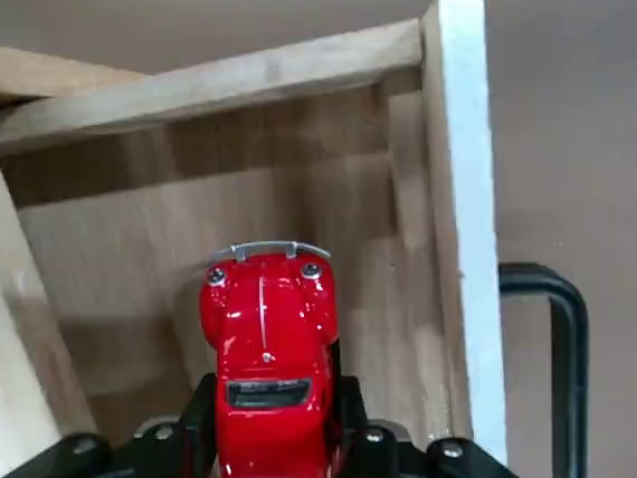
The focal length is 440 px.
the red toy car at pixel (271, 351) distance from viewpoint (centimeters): 12.5
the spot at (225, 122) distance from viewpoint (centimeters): 15.6
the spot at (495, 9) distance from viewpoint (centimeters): 25.2
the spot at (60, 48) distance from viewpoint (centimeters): 28.7
